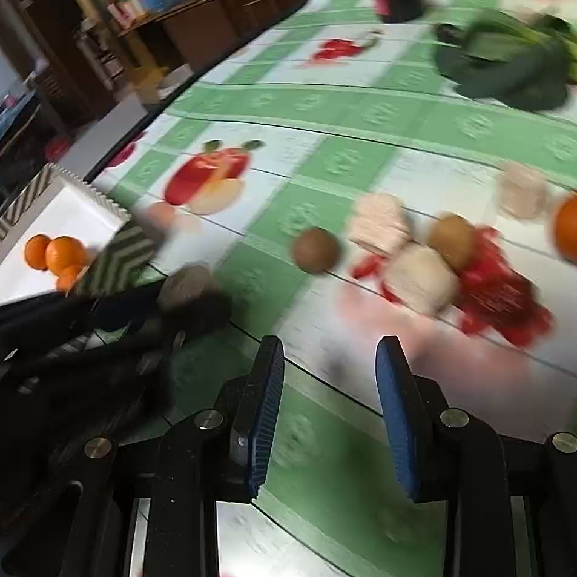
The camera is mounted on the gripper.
Question: Which is nearer the right edge of the frame, the orange located at column 63, row 253 or the small brown round fruit located at column 315, row 251?
Answer: the small brown round fruit

Question: Turned a quarter turn clockwise, would the orange located at column 63, row 253 sit above the small brown round fruit located at column 315, row 251 in the picture?
Answer: yes

